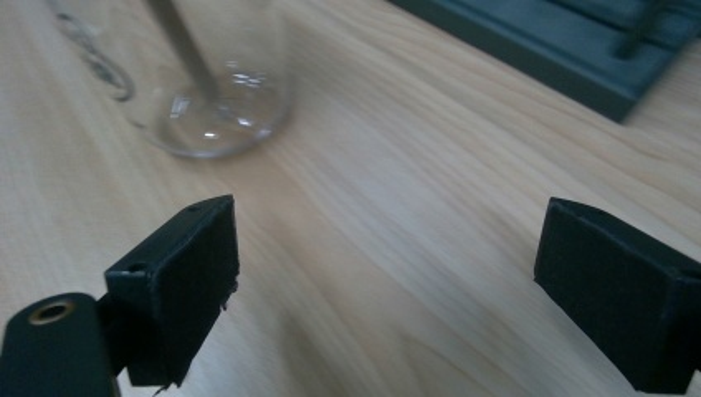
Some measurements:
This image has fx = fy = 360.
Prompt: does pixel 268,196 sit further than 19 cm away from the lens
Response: no

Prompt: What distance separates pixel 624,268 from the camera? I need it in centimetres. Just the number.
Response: 6.6

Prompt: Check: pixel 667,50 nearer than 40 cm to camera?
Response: yes

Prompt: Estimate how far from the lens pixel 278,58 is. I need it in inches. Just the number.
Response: 7.8

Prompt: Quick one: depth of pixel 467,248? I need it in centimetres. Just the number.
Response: 12.8

